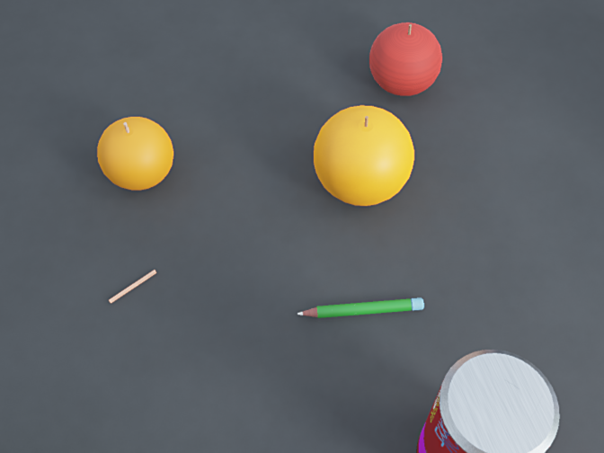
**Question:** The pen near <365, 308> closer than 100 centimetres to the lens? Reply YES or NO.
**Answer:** YES

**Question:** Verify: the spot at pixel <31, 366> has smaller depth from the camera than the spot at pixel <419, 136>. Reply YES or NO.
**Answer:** YES

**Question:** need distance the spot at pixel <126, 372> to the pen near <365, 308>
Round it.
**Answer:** 19 centimetres

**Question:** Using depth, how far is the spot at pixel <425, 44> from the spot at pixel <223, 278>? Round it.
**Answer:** 27 centimetres

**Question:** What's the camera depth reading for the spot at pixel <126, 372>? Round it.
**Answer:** 53 centimetres

